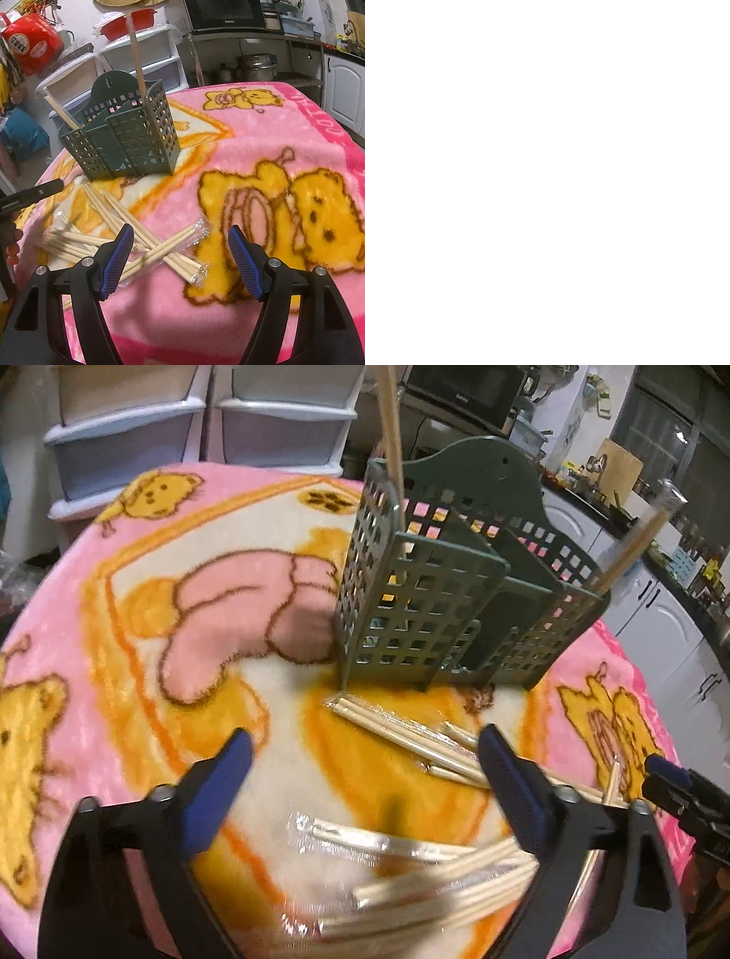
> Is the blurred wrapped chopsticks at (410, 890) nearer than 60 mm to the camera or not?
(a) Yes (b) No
(b)
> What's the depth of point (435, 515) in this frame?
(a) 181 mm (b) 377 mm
(a)
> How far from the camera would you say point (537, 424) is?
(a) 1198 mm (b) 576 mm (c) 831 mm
(a)
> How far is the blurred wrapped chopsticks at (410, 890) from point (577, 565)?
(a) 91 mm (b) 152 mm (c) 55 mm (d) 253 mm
(d)
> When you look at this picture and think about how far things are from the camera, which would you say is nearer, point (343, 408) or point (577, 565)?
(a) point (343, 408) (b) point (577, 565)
(b)
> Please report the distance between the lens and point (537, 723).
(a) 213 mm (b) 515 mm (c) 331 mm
(a)
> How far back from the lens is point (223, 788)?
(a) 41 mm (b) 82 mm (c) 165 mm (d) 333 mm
(b)
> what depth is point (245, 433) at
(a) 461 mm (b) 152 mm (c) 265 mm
(a)
